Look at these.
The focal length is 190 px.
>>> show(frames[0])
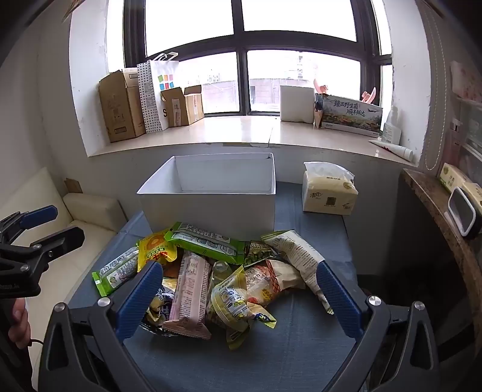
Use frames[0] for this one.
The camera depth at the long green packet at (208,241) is 13 inches.
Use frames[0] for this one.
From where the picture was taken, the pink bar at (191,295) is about 10 inches away.
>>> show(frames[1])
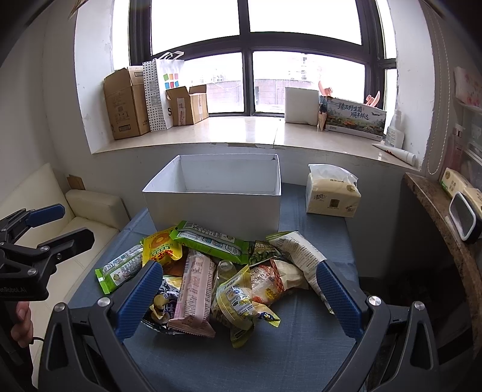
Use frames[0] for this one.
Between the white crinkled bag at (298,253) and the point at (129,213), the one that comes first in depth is the white crinkled bag at (298,253).
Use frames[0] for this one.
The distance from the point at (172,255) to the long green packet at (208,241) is 3 inches.
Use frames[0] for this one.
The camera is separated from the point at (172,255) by 12 inches.
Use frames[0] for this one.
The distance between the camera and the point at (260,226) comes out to 14 inches.
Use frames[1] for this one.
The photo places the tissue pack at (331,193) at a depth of 16 inches.
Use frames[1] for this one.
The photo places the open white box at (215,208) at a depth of 14 inches.
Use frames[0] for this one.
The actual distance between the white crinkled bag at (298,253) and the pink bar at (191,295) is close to 7 inches.
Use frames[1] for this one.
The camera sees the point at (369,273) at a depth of 29 inches.
